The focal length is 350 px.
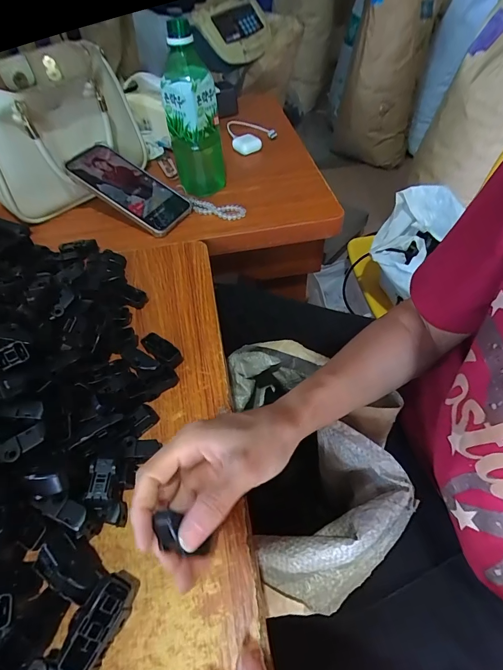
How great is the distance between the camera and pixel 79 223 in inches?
20.29

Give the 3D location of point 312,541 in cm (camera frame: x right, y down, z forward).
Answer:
(5.2, 17.7, 30.4)

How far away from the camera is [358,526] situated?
297mm

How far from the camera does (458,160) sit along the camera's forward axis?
101.8 centimetres

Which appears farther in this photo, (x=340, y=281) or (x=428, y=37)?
(x=428, y=37)

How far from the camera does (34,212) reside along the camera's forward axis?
51.4cm

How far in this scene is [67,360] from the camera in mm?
326

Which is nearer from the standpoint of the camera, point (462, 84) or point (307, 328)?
point (307, 328)

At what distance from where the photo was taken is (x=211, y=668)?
0.220 meters

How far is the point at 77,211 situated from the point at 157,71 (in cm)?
27.2

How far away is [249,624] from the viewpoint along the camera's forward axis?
23.2 centimetres

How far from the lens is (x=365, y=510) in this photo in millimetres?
306

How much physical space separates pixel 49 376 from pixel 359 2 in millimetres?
1780

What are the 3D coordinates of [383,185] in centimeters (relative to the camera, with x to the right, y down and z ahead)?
(58.0, -66.1, 155.9)

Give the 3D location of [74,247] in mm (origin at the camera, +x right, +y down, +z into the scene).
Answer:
(-226, -113, 453)

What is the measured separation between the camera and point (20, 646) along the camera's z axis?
0.683ft

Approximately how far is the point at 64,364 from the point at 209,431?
173 millimetres

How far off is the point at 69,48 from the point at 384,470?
2.183 ft

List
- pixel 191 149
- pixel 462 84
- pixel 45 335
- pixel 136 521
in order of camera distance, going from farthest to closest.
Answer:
pixel 462 84, pixel 191 149, pixel 45 335, pixel 136 521

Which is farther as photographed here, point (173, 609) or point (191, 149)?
point (191, 149)

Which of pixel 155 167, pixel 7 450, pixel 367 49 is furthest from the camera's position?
pixel 367 49

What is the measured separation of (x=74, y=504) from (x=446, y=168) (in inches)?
48.06

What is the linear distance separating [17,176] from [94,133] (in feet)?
0.397
